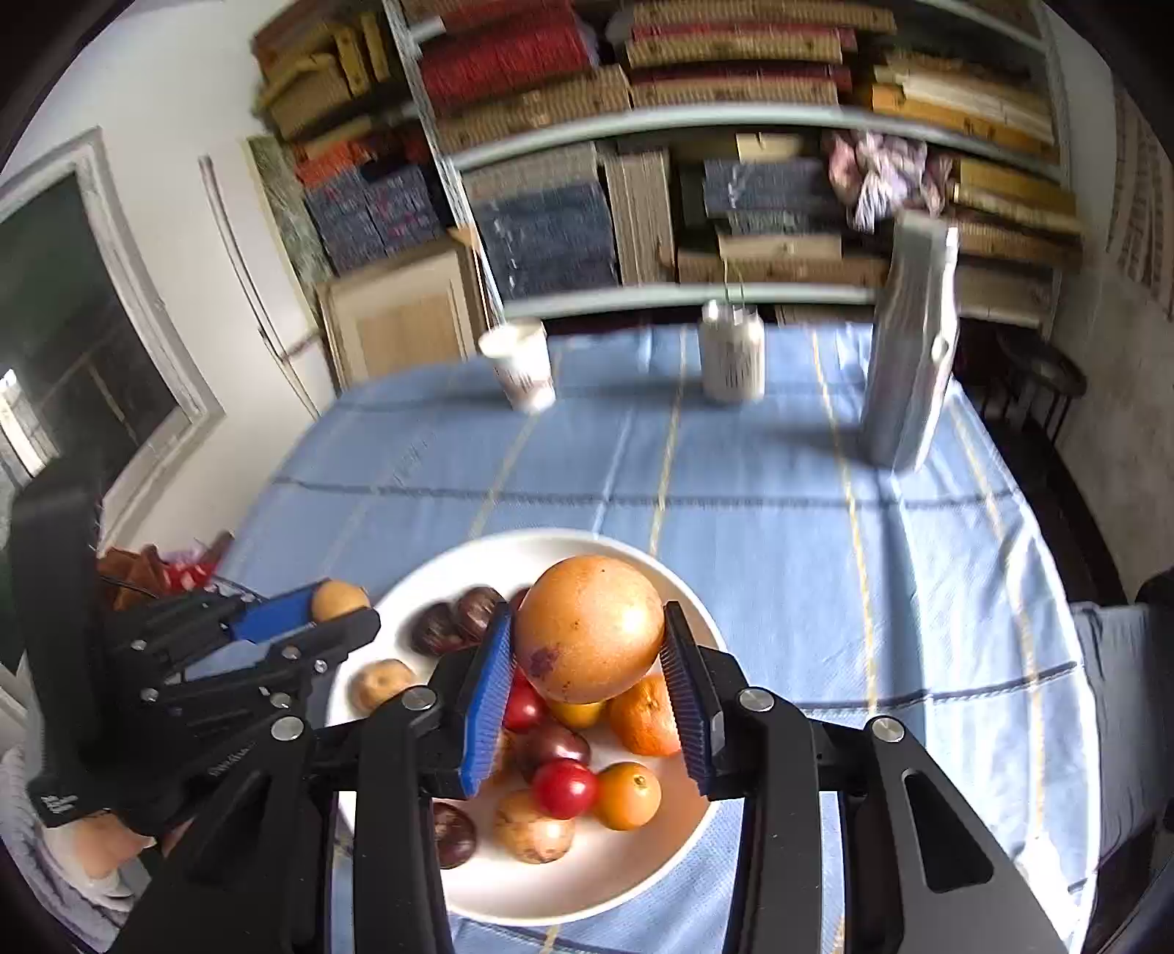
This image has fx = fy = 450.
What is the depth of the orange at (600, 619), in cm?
11.5
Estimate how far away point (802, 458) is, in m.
0.364
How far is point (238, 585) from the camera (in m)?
0.398
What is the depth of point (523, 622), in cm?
10.9
